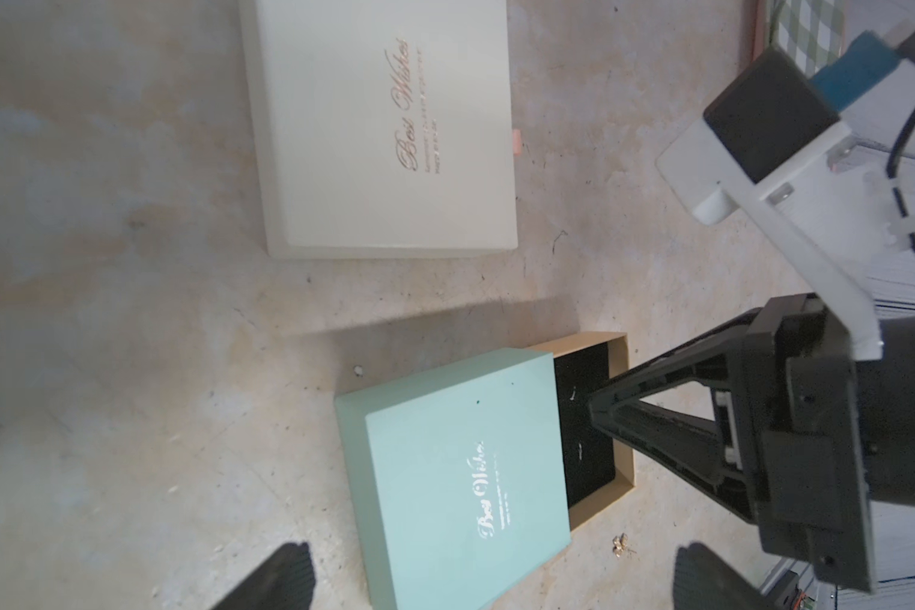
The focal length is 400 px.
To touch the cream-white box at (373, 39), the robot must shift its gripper 0.04 m left, 0.11 m up and 0.10 m forward.
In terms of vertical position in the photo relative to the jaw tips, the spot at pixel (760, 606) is further down.
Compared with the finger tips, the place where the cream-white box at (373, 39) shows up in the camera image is higher.
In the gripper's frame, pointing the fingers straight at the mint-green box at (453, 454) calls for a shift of 0.01 m left and 0.02 m down.
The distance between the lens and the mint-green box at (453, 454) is 0.16 m.
